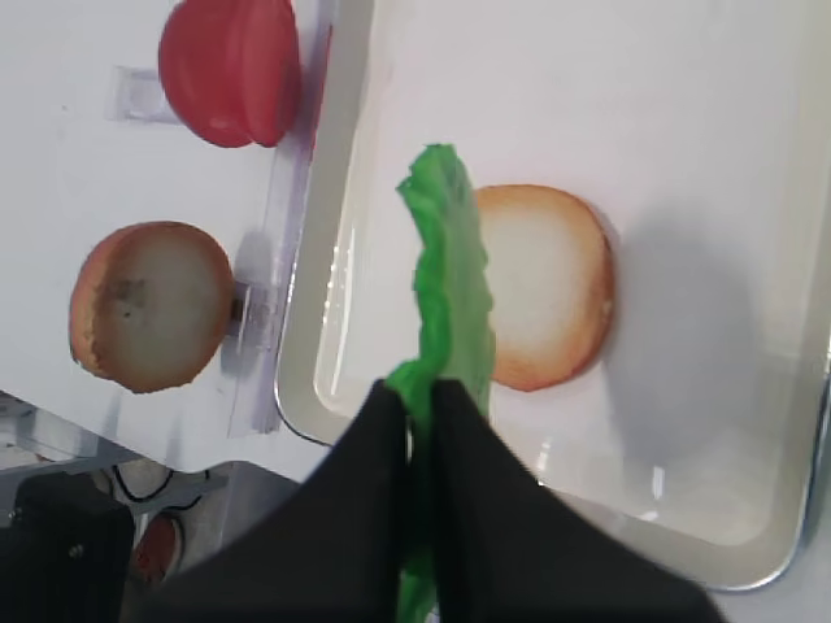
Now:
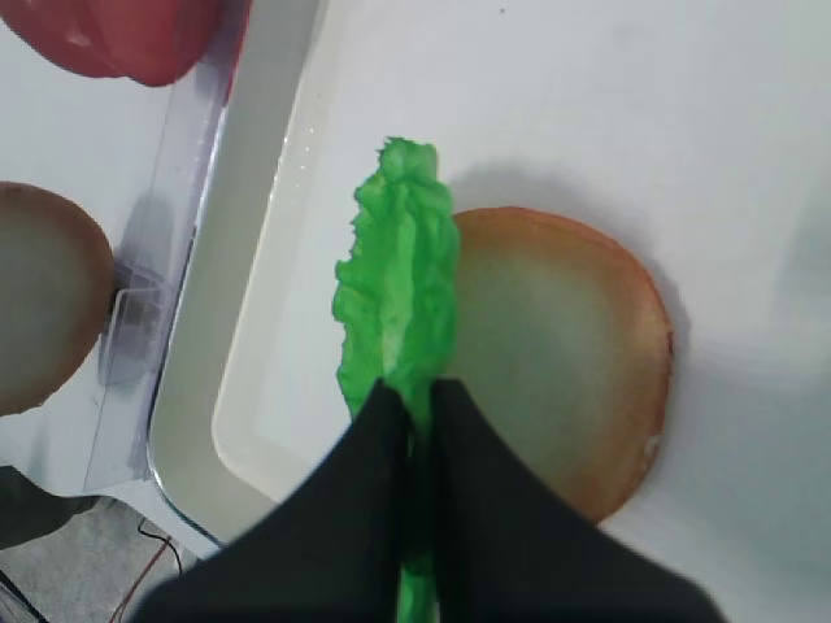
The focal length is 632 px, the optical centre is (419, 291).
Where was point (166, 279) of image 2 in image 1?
[271, 284]
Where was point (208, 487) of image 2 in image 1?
[318, 419]
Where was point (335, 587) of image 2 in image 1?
on the gripper
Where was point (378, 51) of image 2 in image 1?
[404, 109]
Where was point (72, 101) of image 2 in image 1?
[189, 179]
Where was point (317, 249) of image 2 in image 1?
[377, 242]
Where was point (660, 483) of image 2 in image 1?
[621, 338]
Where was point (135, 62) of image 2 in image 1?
[259, 131]
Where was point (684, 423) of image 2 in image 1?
[628, 297]
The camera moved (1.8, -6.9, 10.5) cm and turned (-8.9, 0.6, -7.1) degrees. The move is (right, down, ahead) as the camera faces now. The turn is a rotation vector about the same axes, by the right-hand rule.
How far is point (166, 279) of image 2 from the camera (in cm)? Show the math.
In image 1: (271, 284)
Lens distortion: small
Corrected for the turn = (271, 284) rotated by (8.9, -0.6, 7.1) degrees = (270, 166)
Disparity in y = 166 - 279 = -113 px
Pixels from centre = 166 - 291 = -125 px
Depth = (focal length * move down - pixels from centre * move ahead) / disparity = (632 * (-6.9) - (-125) * 10.5) / (-113) = (-4360.8 - (-1312.5)) / (-113) = -3048.3 / (-113) = 27.0 cm
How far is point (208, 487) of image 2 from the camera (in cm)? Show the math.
In image 1: (318, 419)
Lens distortion: small
Corrected for the turn = (318, 419) rotated by (8.9, -0.6, 7.1) degrees = (304, 306)
Disparity in y = 306 - 487 = -181 px
Pixels from centre = 306 - 291 = 15 px
Depth = (focal length * move down - pixels from centre * move ahead) / disparity = (632 * (-6.9) - 15 * 10.5) / (-181) = (-4360.8 - 157.5) / (-181) = -4518.3 / (-181) = 25.0 cm
